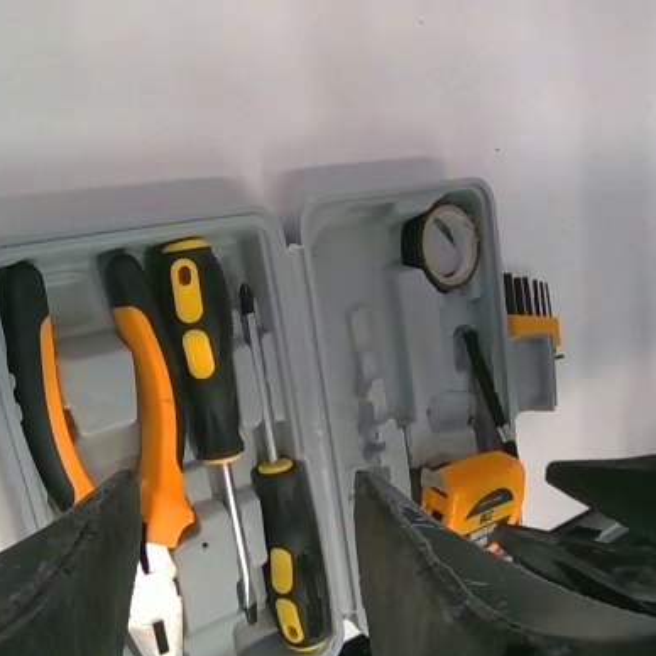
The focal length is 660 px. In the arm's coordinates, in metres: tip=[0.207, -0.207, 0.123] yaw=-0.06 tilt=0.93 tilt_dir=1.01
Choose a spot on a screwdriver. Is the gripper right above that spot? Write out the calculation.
Screwdriver: at (296, 570)
Going straight down, the gripper lands at: (100, 438)
Offset right in the image: about 0.078 m
Offset up in the image: about -0.061 m
Image right, in the arm's axes = (cos(yaw), sin(yaw)) = (cos(-0.06), sin(-0.06)) = (0.998, -0.060)
Image up, in the arm's axes = (-sin(yaw), cos(yaw)) = (0.060, 0.998)
Move = offset right * image right + offset up * image up = 0.078 * (0.998, -0.060) + (-0.061) * (0.060, 0.998) = (0.074, -0.066) m
New position = tip + move = (0.207, -0.207) + (0.074, -0.066) = (0.281, -0.273) m
Length of the move = sqrt(0.074^2 + (-0.066)^2) = 0.099 m
Lined up (within 0.02 m)? 0.099 >= 0.02, so no
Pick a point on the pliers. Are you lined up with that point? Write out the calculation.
Pliers: at (154, 626)
Going straight down, the gripper lands at: (100, 438)
Offset right in the image: about 0.016 m
Offset up in the image: about -0.072 m
Image right, in the arm's axes = (cos(yaw), sin(yaw)) = (cos(-0.06), sin(-0.06)) = (0.998, -0.060)
Image up, in the arm's axes = (-sin(yaw), cos(yaw)) = (0.060, 0.998)
Move = offset right * image right + offset up * image up = 0.016 * (0.998, -0.060) + (-0.072) * (0.060, 0.998) = (0.012, -0.073) m
New position = tip + move = (0.207, -0.207) + (0.012, -0.073) = (0.219, -0.280) m
Length of the move = sqrt(0.012^2 + (-0.073)^2) = 0.074 m
Lined up (within 0.02 m)? 0.074 >= 0.02, so no
